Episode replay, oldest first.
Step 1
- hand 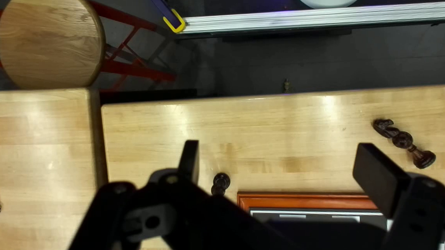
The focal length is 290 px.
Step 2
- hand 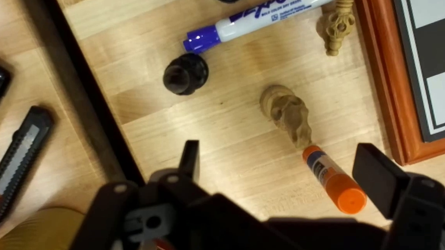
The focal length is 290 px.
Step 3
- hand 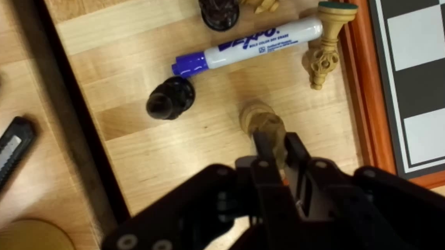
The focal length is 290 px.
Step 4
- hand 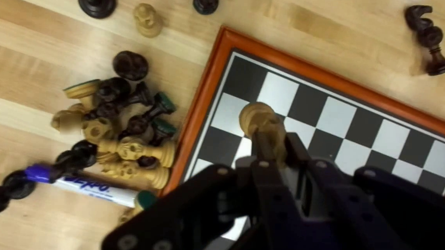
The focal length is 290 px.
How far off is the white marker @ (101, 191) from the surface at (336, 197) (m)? 0.281
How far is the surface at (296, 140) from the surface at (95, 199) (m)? 0.269
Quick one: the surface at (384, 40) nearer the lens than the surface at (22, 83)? no
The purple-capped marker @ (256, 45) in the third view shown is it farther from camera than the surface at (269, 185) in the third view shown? yes
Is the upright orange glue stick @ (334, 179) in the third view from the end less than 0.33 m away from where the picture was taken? yes
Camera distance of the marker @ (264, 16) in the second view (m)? 0.213
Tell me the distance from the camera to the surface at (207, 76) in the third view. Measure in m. 0.245
